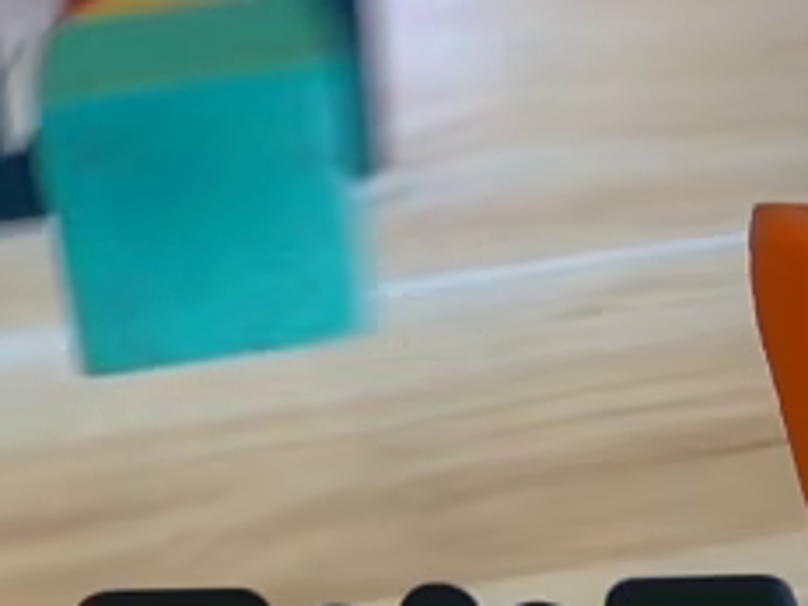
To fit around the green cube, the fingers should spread 4.1 cm.
